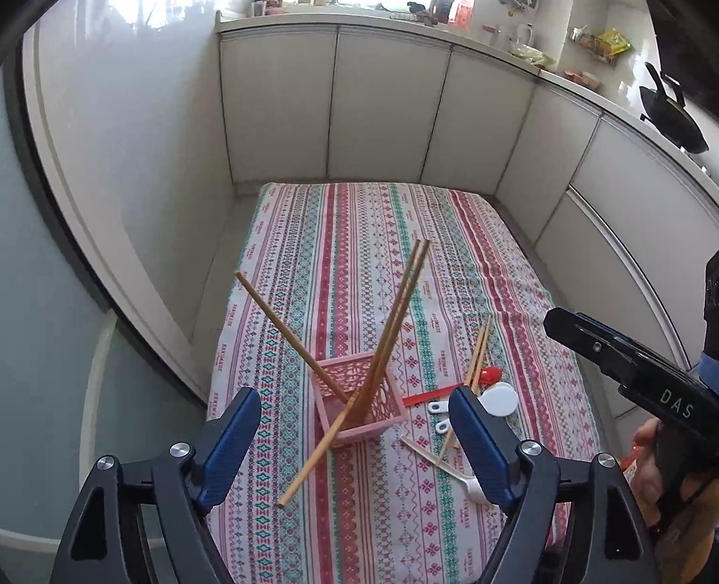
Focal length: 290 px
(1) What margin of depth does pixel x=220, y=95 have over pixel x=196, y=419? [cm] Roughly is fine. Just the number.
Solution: 33
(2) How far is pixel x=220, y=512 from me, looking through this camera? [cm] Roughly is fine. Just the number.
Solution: 23
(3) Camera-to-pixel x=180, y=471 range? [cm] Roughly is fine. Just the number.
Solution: 6
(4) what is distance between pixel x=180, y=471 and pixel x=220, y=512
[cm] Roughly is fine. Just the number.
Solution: 28
